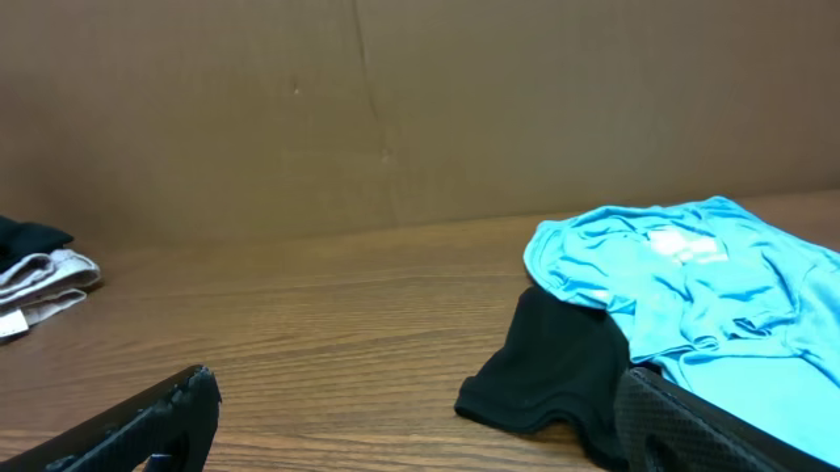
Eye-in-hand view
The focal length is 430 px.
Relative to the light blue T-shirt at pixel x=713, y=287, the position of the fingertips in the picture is lower.
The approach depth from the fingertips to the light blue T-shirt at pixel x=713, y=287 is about 23.5 cm.
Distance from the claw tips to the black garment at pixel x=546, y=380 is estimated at 26.5 cm.
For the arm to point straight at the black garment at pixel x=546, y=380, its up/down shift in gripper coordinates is 16.8 cm down.
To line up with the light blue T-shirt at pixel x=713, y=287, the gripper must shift right.
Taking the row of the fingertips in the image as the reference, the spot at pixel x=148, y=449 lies below it.
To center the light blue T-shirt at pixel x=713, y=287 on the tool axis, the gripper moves 24.9 cm to the right and 11.8 cm down.
